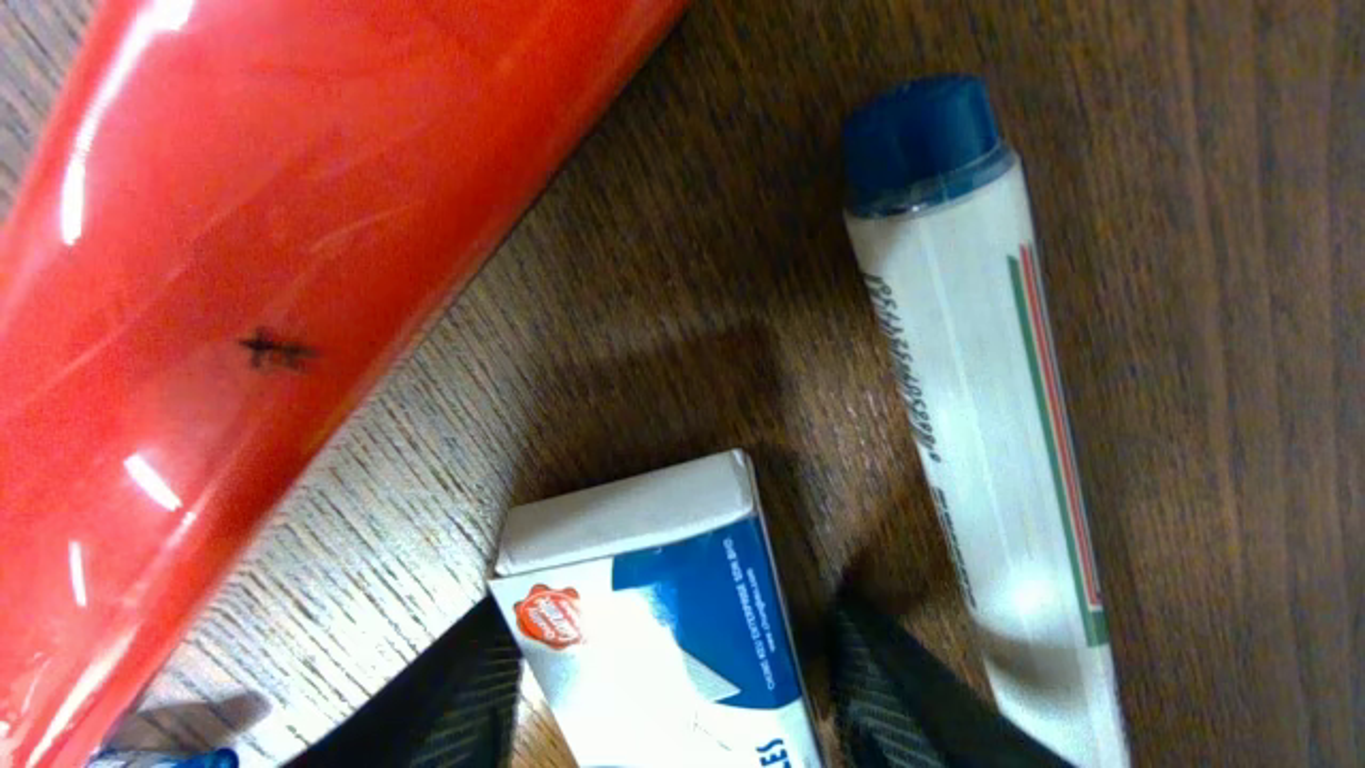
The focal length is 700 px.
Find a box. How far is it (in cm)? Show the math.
Pixel: (632, 585)
Opposite edges: (531, 666), (783, 607)
Apparent size = √((783 - 531)² + (666 - 607)²) = 259 px
Actual size ≈ 3.0 cm
Depth = focal length · actual size / apparent size = 700 · 3.0 / 259 = 8.1 cm
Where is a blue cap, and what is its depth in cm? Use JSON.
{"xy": [922, 131], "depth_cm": 5.9}
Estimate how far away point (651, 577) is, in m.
0.075
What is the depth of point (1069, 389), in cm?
8.5
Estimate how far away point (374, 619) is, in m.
0.098
